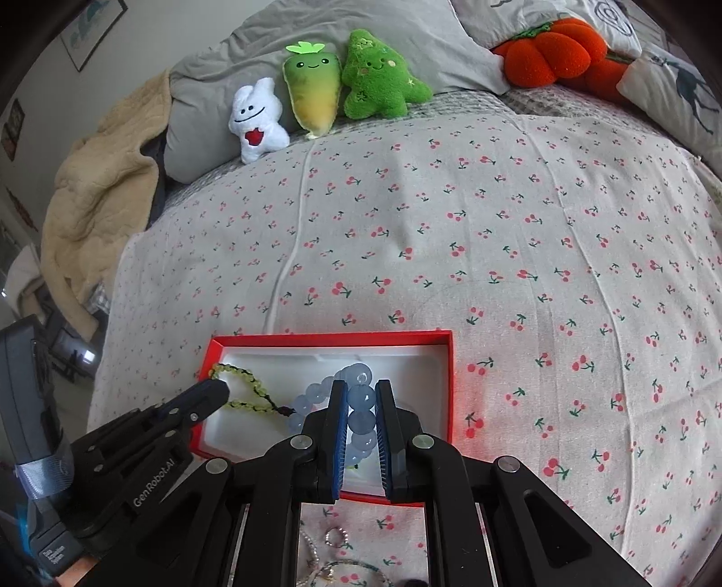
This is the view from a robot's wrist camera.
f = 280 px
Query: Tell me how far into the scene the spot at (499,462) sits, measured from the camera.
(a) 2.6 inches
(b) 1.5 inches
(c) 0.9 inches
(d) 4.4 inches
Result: a
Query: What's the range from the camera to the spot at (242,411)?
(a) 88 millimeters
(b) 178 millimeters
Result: b
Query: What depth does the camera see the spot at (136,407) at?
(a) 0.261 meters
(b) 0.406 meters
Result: a
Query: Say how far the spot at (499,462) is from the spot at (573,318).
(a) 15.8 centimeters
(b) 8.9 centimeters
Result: a
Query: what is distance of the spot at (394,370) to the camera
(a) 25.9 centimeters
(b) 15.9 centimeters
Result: b
